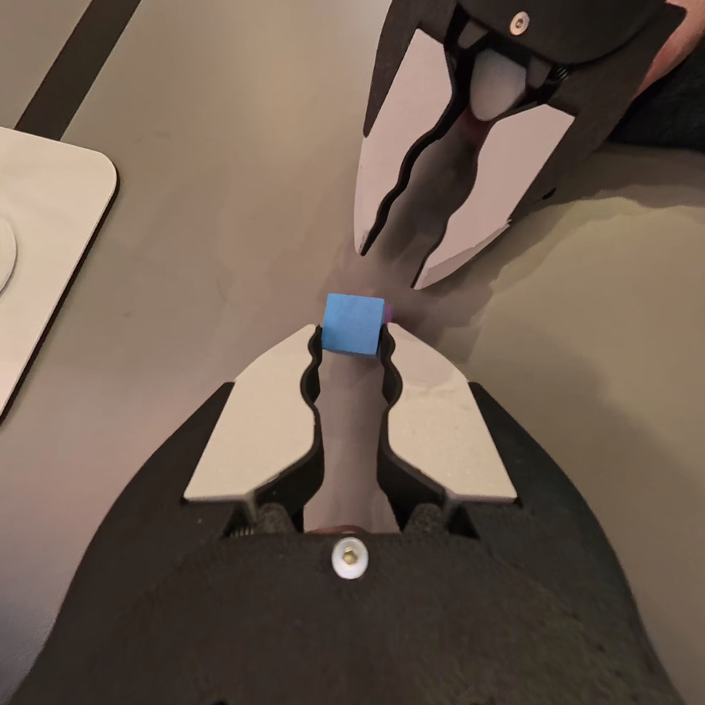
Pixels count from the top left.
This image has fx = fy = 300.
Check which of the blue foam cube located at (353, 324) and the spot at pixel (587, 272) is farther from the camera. The farther one is the spot at pixel (587, 272).
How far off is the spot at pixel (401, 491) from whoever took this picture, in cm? Looks like 7.1 centimeters.
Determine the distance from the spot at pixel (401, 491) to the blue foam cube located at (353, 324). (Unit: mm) Looks like 74 millimeters.
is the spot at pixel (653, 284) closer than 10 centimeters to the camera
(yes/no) No
